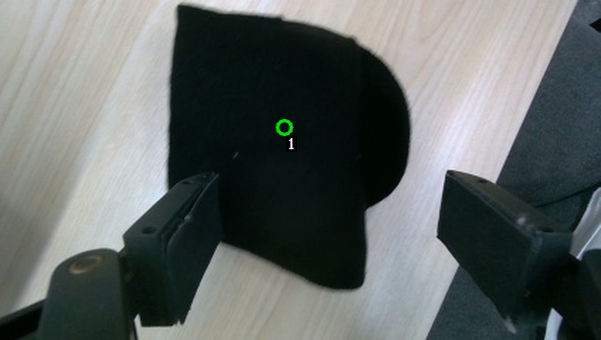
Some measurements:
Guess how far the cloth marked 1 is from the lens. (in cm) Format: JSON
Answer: {"answer_cm": 13.4}
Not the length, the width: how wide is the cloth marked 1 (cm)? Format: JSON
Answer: {"answer_cm": 11.5}
